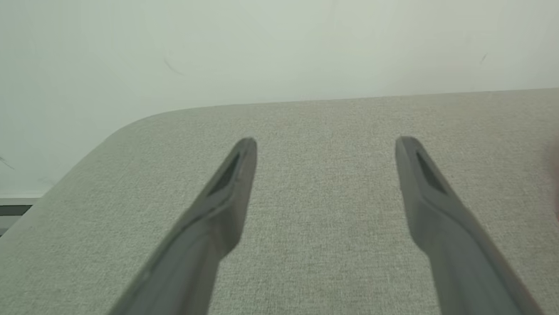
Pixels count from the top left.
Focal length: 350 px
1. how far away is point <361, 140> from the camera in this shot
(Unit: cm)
It's roughly 38 cm from the lens.
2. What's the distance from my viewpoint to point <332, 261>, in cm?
Approximately 25 cm.
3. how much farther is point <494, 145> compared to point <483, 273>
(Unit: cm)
Point <494, 145> sits 26 cm further back.
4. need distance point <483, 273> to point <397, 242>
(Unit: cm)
Roughly 20 cm.
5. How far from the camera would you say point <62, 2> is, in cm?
Close to 66 cm.
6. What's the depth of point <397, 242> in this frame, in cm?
About 26 cm.
